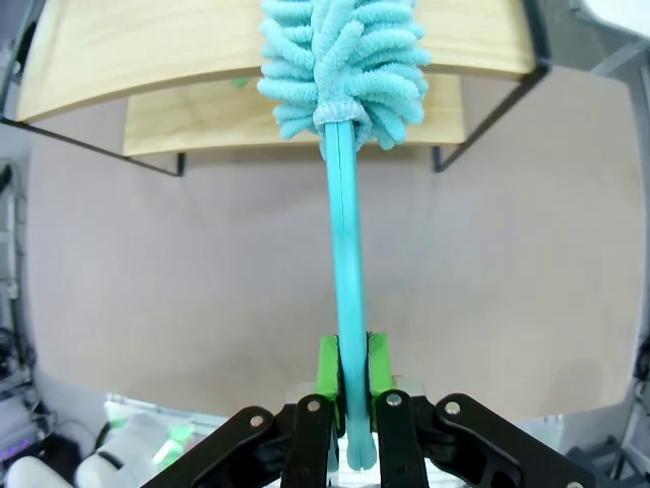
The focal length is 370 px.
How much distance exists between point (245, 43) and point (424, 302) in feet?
1.41

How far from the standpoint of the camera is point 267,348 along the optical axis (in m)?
0.55

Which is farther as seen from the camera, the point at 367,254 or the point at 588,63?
the point at 588,63

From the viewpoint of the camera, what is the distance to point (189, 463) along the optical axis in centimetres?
8.0

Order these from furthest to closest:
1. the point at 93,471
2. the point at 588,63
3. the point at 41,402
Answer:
the point at 41,402 → the point at 588,63 → the point at 93,471

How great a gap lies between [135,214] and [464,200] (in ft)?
1.73

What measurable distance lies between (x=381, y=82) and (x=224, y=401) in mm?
568

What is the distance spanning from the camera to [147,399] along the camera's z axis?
1.883ft

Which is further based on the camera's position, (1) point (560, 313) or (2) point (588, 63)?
(2) point (588, 63)

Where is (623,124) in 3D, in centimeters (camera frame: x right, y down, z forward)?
(52.1, -22.4, 47.7)

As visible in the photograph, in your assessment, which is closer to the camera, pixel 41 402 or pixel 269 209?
pixel 269 209

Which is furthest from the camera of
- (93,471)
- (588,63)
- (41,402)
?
(41,402)

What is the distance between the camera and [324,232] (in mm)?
533

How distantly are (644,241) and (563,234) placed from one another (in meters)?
0.19

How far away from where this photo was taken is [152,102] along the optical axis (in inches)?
15.14

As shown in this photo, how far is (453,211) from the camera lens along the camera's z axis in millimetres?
515

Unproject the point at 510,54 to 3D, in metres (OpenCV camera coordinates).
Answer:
(0.105, -0.114, 0.176)

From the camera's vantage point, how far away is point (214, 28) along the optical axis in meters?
0.19

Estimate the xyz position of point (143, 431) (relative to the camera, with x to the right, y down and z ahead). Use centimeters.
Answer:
(-40.3, 39.2, 66.2)

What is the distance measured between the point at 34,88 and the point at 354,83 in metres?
0.27

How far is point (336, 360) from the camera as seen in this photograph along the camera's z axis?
129 millimetres

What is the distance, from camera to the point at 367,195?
1.725 feet

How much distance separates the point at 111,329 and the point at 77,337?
9.8 cm
